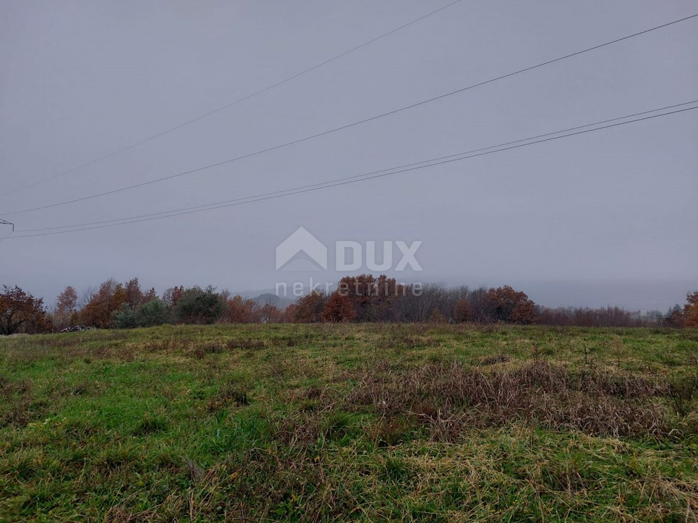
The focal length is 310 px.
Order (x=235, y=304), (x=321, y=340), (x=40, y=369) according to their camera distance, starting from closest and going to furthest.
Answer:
(x=40, y=369)
(x=321, y=340)
(x=235, y=304)

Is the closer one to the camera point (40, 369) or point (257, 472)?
point (257, 472)

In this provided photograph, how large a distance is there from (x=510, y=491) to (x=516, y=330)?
1022cm

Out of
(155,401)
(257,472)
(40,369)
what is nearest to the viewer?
(257,472)

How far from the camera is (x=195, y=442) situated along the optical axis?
3.47 m

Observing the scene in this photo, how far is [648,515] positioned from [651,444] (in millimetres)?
1303

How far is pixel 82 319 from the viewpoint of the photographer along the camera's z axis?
4266cm

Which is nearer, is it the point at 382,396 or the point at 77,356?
the point at 382,396

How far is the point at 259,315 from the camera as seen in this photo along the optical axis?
5722cm

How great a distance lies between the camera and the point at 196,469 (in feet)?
9.46

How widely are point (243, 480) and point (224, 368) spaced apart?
452 centimetres

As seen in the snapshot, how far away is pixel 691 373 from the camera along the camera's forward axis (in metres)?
5.44

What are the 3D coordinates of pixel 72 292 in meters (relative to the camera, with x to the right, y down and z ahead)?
(-56.98, 6.29, 64.62)

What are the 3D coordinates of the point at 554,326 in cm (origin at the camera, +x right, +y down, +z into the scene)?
(829, 264, 1268)

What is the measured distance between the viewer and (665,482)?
2520mm

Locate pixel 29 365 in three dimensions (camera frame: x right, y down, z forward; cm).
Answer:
(-765, 250, 751)

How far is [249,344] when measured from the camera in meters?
9.34

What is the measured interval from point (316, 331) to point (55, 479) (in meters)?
9.45

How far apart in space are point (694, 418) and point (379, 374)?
4064mm

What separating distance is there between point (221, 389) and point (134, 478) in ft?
7.72

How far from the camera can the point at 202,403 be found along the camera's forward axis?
4730mm

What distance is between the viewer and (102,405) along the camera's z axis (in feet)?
15.1

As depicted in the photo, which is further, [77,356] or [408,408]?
[77,356]
